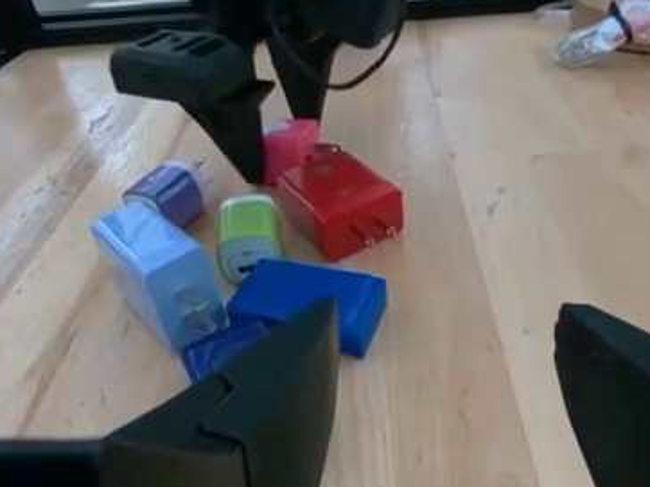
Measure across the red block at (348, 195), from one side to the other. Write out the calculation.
Real size ~ 4.7 cm
Opposite edges: (309, 236), (372, 172)
Size in the image = sqrt((372 - 309)**2 + (236 - 172)**2) = 90 px
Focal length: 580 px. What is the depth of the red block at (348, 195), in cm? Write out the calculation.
Distance from the camera = focal length * real size / size in the image = 580 * 4.7 / 90 = 30.3 cm
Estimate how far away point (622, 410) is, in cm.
8.0
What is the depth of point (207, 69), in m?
0.256
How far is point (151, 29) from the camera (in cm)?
61.4
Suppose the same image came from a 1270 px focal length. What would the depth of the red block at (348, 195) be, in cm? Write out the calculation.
Distance from the camera = focal length * real size / size in the image = 1270 * 4.7 / 90 = 66.3 cm
